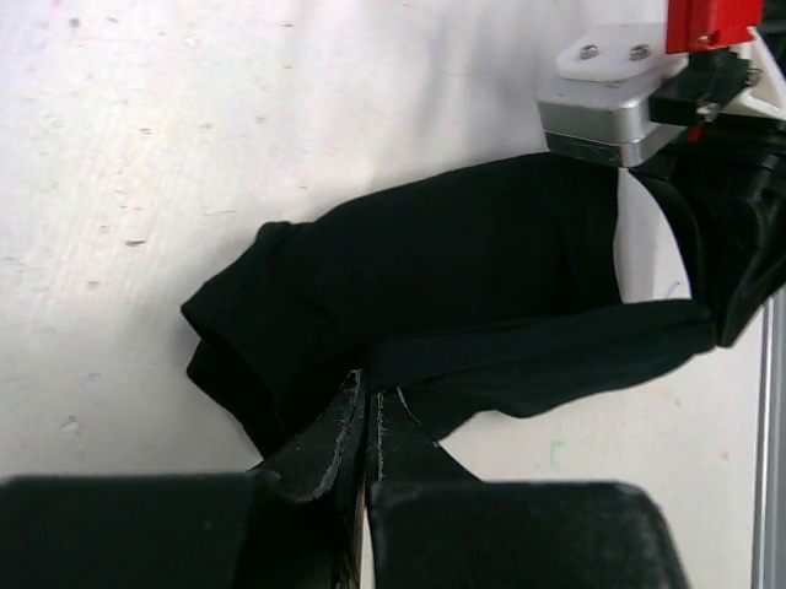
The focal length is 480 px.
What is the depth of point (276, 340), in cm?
17.4
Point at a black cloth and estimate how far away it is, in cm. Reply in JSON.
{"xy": [462, 285], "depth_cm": 22.2}
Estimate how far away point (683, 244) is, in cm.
22.8
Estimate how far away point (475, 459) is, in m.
0.224
